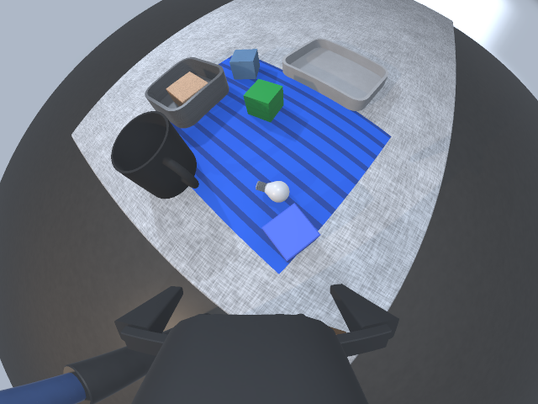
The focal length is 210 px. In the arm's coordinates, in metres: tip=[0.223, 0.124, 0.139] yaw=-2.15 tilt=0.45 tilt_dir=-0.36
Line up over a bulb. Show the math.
Bulb: pixel (274, 190)
Where the gripper would land: (270, 281)
Gap right in the picture ≈ 0.009 m
Gap up in the picture ≈ 0.101 m
Picture right, in the arm's axes = (cos(yaw), sin(yaw)) = (cos(-2.15), sin(-2.15)) = (-0.547, -0.837)
Picture up, in the arm's axes = (-sin(yaw), cos(yaw)) = (0.837, -0.547)
Move = gap right × picture right + gap up × picture up = 0.009 × (-0.547, -0.837) + 0.101 × (0.837, -0.547) = (0.080, -0.063) m
New position = tip + move = (0.223, 0.124) + (0.080, -0.063) = (0.303, 0.061) m
Length of the move = √(0.080² + (-0.063)²) = 0.102 m
Lined up before moving (within 0.02 m)? 0.102 ≥ 0.02, so no
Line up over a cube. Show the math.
Cube: pixel (245, 64)
Where the gripper would land: (270, 281)
Gap right in the picture ≈ -0.029 m
Gap up in the picture ≈ 0.328 m
Picture right, in the arm's axes = (cos(yaw), sin(yaw)) = (cos(-2.15), sin(-2.15)) = (-0.547, -0.837)
Picture up, in the arm's axes = (-sin(yaw), cos(yaw)) = (0.837, -0.547)
Move = gap right × picture right + gap up × picture up = -0.029 × (-0.547, -0.837) + 0.328 × (0.837, -0.547) = (0.290, -0.155) m
New position = tip + move = (0.223, 0.124) + (0.290, -0.155) = (0.513, -0.031) m
Length of the move = √(0.290² + (-0.155)²) = 0.329 m
Lined up before moving (within 0.02 m)? 0.329 ≥ 0.02, so no
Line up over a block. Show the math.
Block: pixel (291, 232)
Where the gripper would land: (270, 281)
Gap right in the picture ≈ 0.025 m
Gap up in the picture ≈ 0.048 m
Picture right, in the arm's axes = (cos(yaw), sin(yaw)) = (cos(-2.15), sin(-2.15)) = (-0.547, -0.837)
Picture up, in the arm's axes = (-sin(yaw), cos(yaw)) = (0.837, -0.547)
Move = gap right × picture right + gap up × picture up = 0.025 × (-0.547, -0.837) + 0.048 × (0.837, -0.547) = (0.027, -0.047) m
New position = tip + move = (0.223, 0.124) + (0.027, -0.047) = (0.250, 0.077) m
Length of the move = √(0.027² + (-0.047)²) = 0.054 m
Lined up before moving (within 0.02 m)? 0.054 ≥ 0.02, so no
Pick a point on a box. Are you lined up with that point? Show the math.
Box: pixel (185, 87)
Where the gripper would land: (270, 281)
Gap right in the picture ≈ -0.126 m
Gap up in the picture ≈ 0.286 m
Picture right, in the arm's axes = (cos(yaw), sin(yaw)) = (cos(-2.15), sin(-2.15)) = (-0.547, -0.837)
Picture up, in the arm's axes = (-sin(yaw), cos(yaw)) = (0.837, -0.547)
Move = gap right × picture right + gap up × picture up = -0.126 × (-0.547, -0.837) + 0.286 × (0.837, -0.547) = (0.308, -0.051) m
New position = tip + move = (0.223, 0.124) + (0.308, -0.051) = (0.531, 0.073) m
Length of the move = √(0.308² + (-0.051)²) = 0.312 m
Lined up (within 0.02 m)? 0.312 ≥ 0.02, so no
